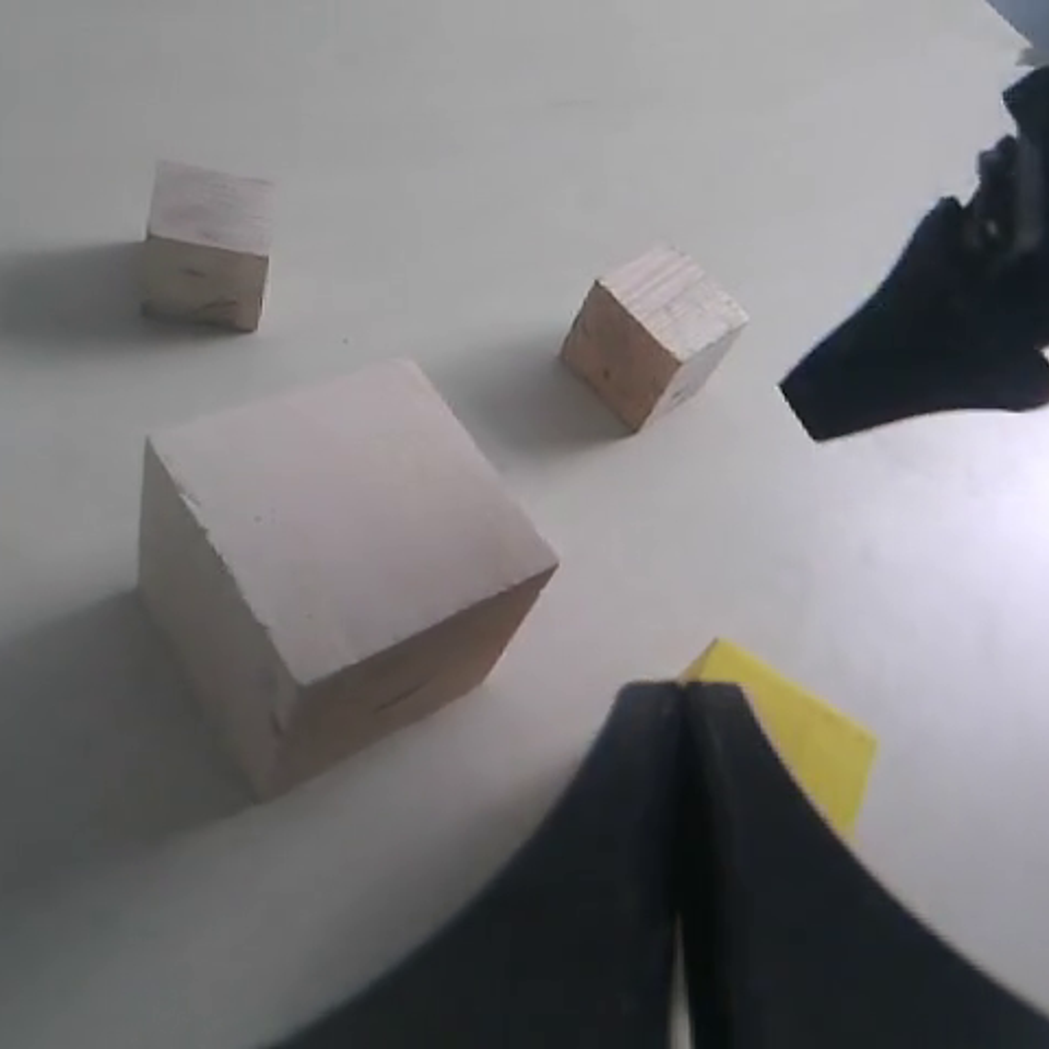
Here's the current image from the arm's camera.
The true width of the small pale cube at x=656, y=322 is 6.7cm.
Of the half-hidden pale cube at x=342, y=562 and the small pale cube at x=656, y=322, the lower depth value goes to the half-hidden pale cube.
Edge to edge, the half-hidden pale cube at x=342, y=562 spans 10.6cm.
